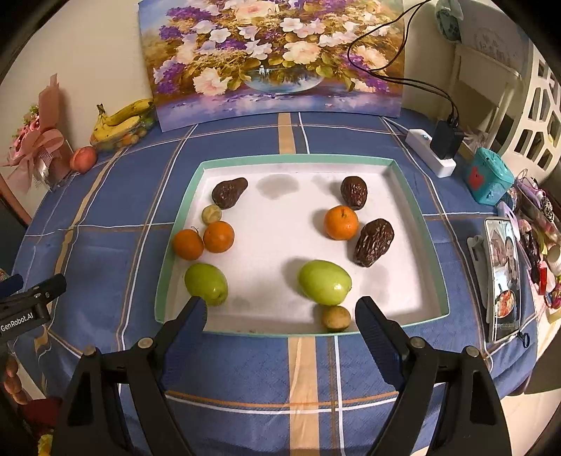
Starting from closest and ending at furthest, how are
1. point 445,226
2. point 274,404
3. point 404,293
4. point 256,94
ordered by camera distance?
point 274,404, point 404,293, point 445,226, point 256,94

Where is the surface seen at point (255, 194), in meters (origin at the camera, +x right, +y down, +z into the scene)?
(-0.033, -0.062, 0.286)

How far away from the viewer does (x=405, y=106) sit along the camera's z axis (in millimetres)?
454

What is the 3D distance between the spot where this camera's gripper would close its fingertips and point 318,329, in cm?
8.7

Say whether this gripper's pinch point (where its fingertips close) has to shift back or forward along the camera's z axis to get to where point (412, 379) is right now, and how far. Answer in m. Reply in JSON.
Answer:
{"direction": "back", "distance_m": 0.080}

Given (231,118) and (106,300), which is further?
(231,118)

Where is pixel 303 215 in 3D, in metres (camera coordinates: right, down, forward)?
(0.029, -0.031, 0.263)

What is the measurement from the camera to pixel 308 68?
0.345 metres

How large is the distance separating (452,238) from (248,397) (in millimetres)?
319

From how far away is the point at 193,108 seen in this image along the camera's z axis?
402 millimetres

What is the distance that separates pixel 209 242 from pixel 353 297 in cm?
16.1

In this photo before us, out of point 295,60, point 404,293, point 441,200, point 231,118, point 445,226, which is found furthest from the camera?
point 231,118

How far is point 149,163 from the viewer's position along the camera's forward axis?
0.357 m

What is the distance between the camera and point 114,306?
20.9 cm

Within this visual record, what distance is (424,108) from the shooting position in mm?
441

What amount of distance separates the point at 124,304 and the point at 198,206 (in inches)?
6.67

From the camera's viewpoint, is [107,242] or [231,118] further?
[231,118]

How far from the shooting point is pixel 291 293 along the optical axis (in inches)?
8.37

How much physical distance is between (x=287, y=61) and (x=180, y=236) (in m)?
0.407

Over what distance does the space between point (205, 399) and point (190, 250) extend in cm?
15.6

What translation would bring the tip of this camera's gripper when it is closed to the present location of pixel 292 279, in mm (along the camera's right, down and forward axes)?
(12, 4, 91)

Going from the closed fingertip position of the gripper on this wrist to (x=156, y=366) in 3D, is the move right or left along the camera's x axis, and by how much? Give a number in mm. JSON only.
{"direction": "left", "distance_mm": 46}

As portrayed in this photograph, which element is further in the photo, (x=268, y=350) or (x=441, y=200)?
(x=441, y=200)

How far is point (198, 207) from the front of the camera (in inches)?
11.06

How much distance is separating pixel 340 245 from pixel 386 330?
16.7 centimetres

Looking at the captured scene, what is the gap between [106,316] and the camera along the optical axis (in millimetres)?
201

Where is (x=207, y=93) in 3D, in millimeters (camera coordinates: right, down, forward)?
(-161, -328, 379)
